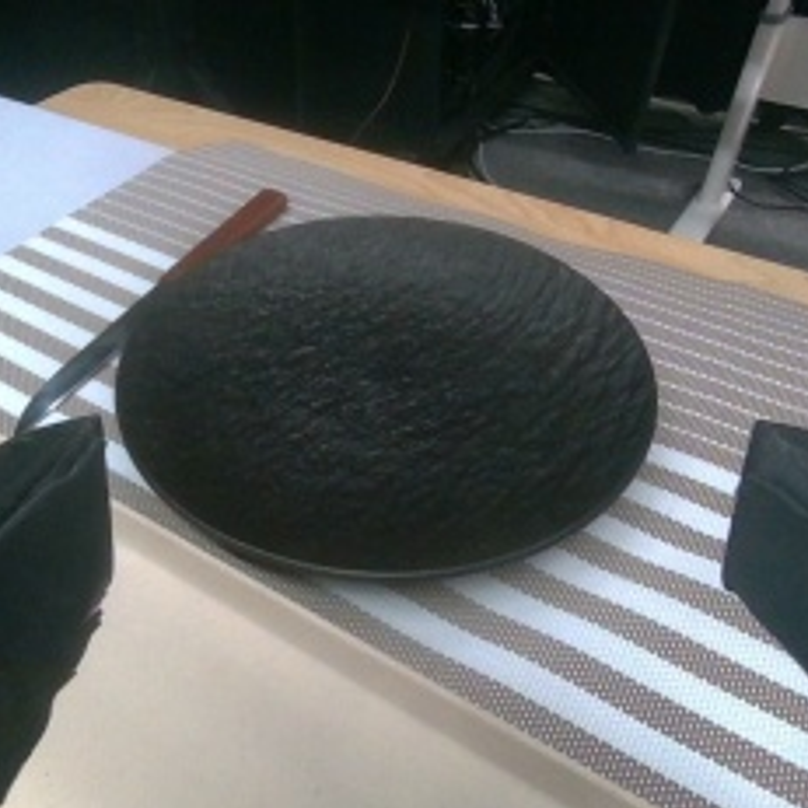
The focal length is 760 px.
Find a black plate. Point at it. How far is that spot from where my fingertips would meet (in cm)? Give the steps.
Where the fingertips would meet: pixel (401, 463), depth ≈ 11.2 cm
Black plate: pixel (386, 386), depth ≈ 31.1 cm
Ahead = object depth - fingertip depth = 31.1 - 11.2 = 19.9 cm
Right of the fingertips ≈ 0.9 cm
Down from the fingertips ≈ -2.0 cm
Straight-line distance = √(ahead² + right² + down²) = √(19.9² + 0.9² + (-2.0)²) = 20.0 cm
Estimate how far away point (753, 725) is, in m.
0.22
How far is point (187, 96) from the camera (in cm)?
152.3
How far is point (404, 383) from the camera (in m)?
0.31
